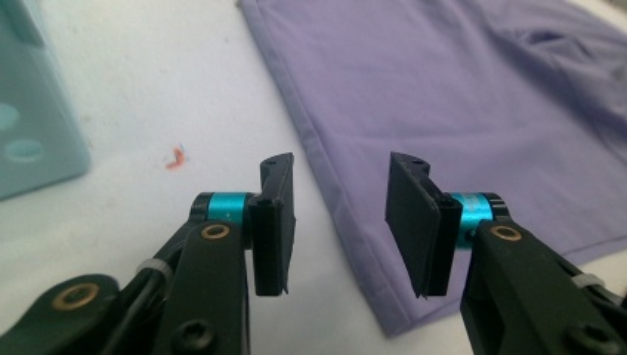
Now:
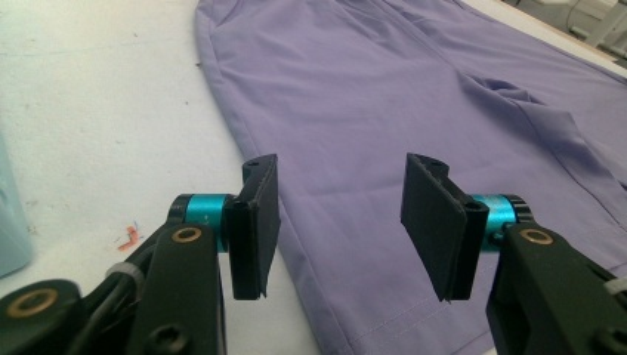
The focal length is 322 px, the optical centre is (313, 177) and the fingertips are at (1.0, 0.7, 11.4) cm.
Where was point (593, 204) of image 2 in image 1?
[625, 174]
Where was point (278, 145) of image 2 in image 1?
[316, 87]
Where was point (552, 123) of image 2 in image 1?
[592, 89]
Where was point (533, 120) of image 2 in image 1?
[572, 84]
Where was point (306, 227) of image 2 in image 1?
[343, 161]
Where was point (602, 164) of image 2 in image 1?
out of view
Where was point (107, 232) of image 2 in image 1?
[155, 152]
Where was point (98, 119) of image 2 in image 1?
[142, 47]
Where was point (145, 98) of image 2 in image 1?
[186, 32]
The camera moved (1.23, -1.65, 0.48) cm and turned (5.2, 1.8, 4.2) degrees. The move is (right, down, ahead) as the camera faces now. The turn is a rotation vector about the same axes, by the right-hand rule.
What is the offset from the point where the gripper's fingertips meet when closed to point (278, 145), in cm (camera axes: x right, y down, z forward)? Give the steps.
In image 1: (316, 87)
Lens distortion: small
Without the rotation = (316, 87) rotated by (-5.2, -1.8, -4.2) degrees = (301, 118)
Shift in y = 118 - 145 = -27 px
Pixels from centre = 118 - 177 = -59 px
Depth = (focal length · move down - pixels from centre · move ahead) / shift = (322 · (-1.65) - (-59) · 0.48) / (-27) = (-531.3 - (-28.32)) / (-27) = -502.98 / (-27) = 18.6 cm
Right of the camera = (x - centre x) · depth / focal length = (278 - 313) · 18.6 / 322 = -2.0 cm
Down from the camera = (y - centre y) · depth / focal length = (145 - 177) · 18.6 / 322 = -1.8 cm
Offset = (right, down, depth) - fingertips = (-2.0, -1.8, 18.6) - (1.0, 0.7, 11.4) = (-3.0, -2.5, 7.2) cm
Between the fingers? no
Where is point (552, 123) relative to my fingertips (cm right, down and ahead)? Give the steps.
In image 1: (592, 89)
Lens distortion: small
Without the rotation = (592, 89) rotated by (-5.2, -1.8, -4.2) degrees = (563, 103)
Shift in y = 103 - 123 = -20 px
Pixels from centre = 103 - 177 = -74 px
Depth = (focal length · move down - pixels from centre · move ahead) / shift = (322 · (-1.65) - (-74) · 0.48) / (-20) = (-531.3 - (-35.52)) / (-20) = -495.78 / (-20) = 24.8 cm
Right of the camera ≈ 18.6 cm
Down from the camera ≈ -4.2 cm
Offset = (right, down, depth) - fingertips = (18.6, -4.2, 24.8) - (1.0, 0.7, 11.4) = (17.6, -4.9, 13.4) cm
Between the fingers? no
